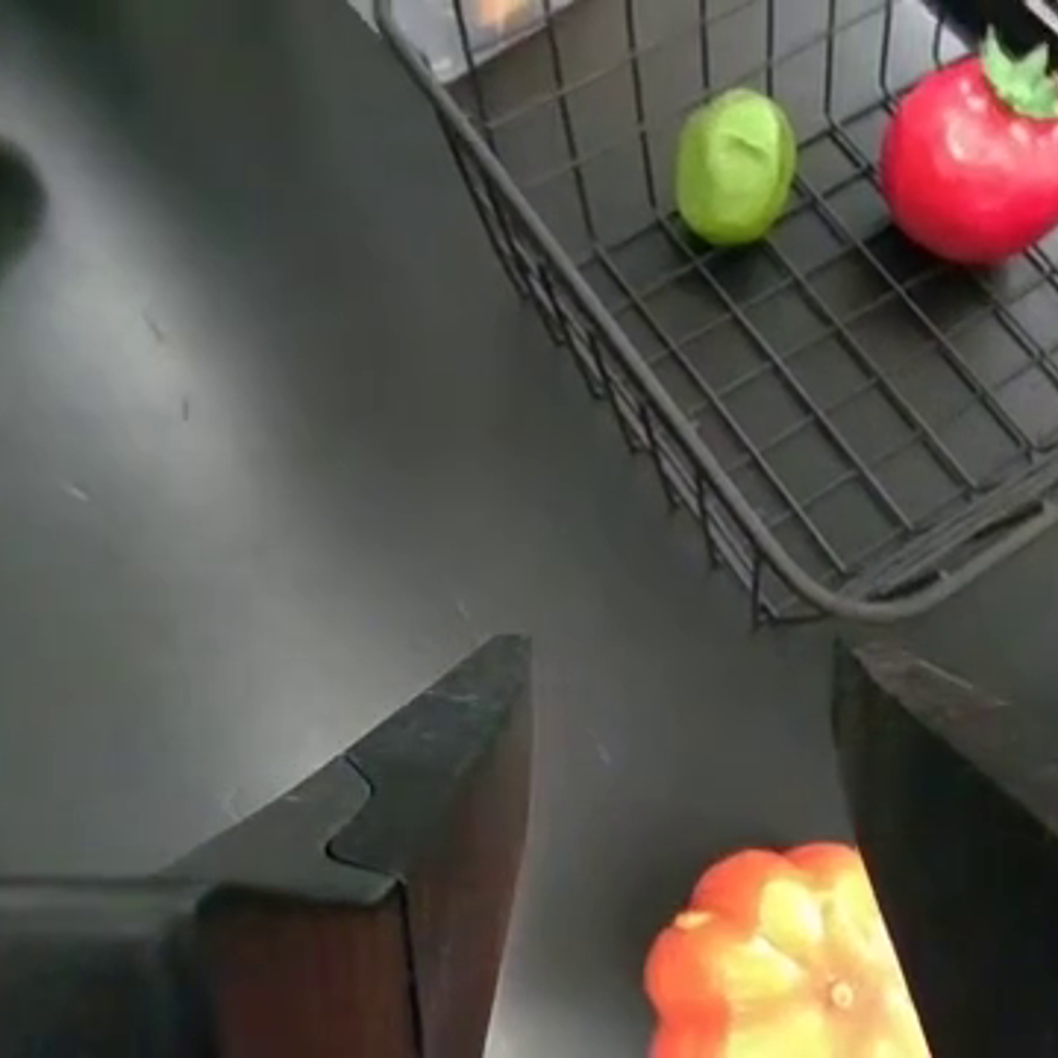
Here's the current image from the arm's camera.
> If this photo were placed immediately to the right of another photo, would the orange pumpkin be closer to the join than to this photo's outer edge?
no
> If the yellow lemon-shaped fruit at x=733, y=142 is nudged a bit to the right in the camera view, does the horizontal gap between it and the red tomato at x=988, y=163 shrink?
yes
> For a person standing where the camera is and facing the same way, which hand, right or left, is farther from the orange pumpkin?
left
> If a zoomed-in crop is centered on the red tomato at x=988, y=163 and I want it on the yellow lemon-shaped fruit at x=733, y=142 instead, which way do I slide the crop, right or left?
left
